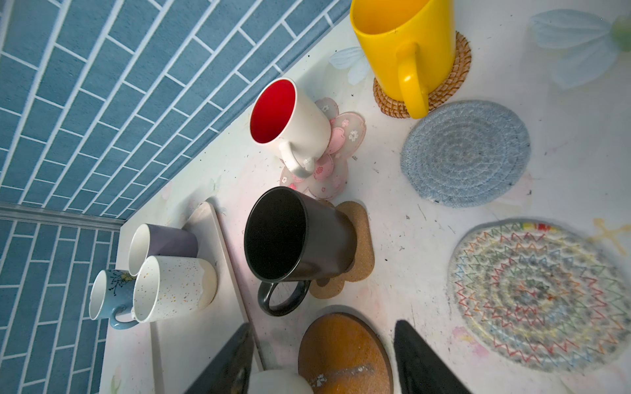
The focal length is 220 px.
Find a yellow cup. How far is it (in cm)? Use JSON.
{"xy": [404, 30], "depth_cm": 17.5}
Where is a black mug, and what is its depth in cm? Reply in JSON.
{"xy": [316, 248], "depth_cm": 19.2}
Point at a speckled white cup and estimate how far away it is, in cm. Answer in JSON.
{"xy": [176, 282], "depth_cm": 33.4}
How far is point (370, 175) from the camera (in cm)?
27.7
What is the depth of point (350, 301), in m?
0.26
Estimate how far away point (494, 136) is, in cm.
20.9
